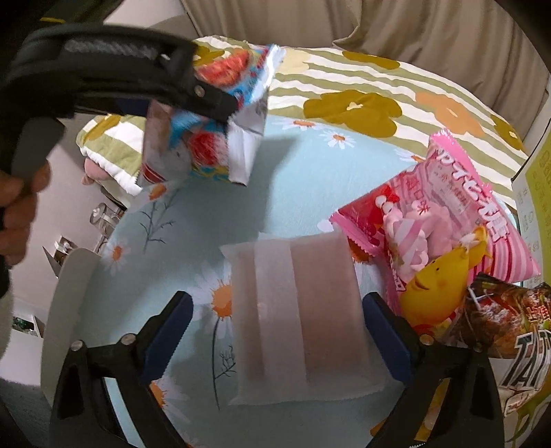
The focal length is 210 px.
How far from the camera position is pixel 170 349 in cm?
8.0

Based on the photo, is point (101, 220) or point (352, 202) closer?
point (352, 202)

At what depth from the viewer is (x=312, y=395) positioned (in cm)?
8.6

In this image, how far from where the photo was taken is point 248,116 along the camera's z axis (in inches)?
4.49

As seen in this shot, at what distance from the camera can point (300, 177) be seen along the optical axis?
0.548 feet

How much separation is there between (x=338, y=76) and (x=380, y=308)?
0.812 metres

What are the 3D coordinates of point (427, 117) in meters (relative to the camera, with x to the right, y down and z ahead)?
(0.462, -0.359, 0.453)

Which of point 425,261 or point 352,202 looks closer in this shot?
point 425,261

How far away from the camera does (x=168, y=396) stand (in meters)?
0.104

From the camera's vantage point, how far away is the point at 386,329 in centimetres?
7.8

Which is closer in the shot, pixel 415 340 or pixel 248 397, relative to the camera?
pixel 415 340

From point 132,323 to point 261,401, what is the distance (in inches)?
4.64

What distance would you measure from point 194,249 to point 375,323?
0.132 m

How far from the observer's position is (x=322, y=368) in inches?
3.46

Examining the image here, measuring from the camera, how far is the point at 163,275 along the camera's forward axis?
0.147 meters

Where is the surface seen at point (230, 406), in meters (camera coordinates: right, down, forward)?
(-0.030, 0.110, 0.100)

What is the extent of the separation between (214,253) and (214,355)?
72 mm

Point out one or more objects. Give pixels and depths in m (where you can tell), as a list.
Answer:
- dark brown bag [506,320]
- pink striped marshmallow bag [447,220]: 0.068 m
- daisy-print cloth [303,179]: 0.166 m
- beige curtain [413,31]
- yellow packet [434,286]: 0.070 m
